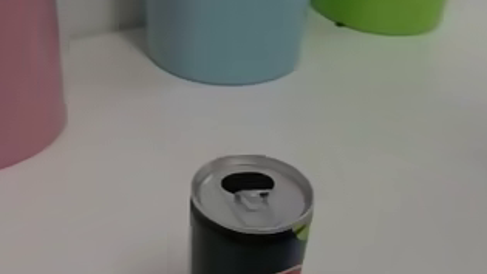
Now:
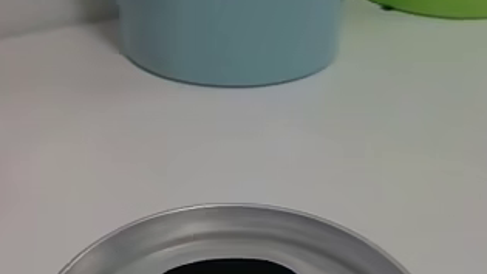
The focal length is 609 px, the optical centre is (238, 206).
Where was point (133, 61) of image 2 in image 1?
[157, 63]
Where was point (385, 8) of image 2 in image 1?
[338, 25]
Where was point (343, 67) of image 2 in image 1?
[305, 71]
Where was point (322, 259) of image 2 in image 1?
[281, 172]
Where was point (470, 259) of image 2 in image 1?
[371, 196]
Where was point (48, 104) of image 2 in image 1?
[103, 94]
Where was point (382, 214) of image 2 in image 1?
[322, 170]
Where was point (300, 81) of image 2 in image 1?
[274, 81]
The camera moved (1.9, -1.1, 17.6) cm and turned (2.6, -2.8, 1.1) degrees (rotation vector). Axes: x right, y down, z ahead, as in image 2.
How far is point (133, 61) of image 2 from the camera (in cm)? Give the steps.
Same point in image 1: (157, 63)
Lens distortion: small
Corrected for the turn = (157, 63) rotated by (-2.6, 2.8, -1.1) degrees = (185, 94)
Parallax in x = 185 - 133 = 52 px
Pixels from centre = 185 - 238 = -53 px
Depth = (focal length * move right - pixels from centre * move ahead) / parallax = (609 * 1.9 - (-53) * 17.6) / 52 = (1157.1 - (-932.8)) / 52 = 2089.9 / 52 = 40.2 cm
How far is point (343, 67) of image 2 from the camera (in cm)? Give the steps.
Same point in image 1: (305, 71)
Lens distortion: small
Corrected for the turn = (305, 71) rotated by (-2.6, 2.8, -1.1) degrees = (332, 97)
Parallax in y = 97 - 67 = 30 px
Pixels from centre = 97 - 206 = -109 px
Depth = (focal length * move down - pixels from centre * move ahead) / parallax = (609 * (-1.1) - (-109) * 17.6) / 30 = (-669.9 - (-1918.4)) / 30 = 1248.5 / 30 = 41.6 cm
